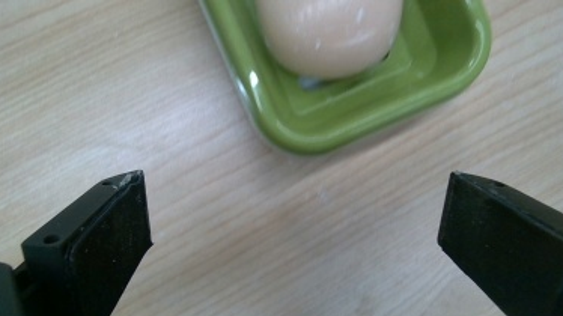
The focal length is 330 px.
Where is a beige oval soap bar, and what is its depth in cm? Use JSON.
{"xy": [330, 36], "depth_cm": 11.7}
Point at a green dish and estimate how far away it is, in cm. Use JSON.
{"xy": [447, 41], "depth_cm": 12.9}
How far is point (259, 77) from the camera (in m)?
0.116
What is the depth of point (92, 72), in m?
0.151
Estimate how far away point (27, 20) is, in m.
0.150
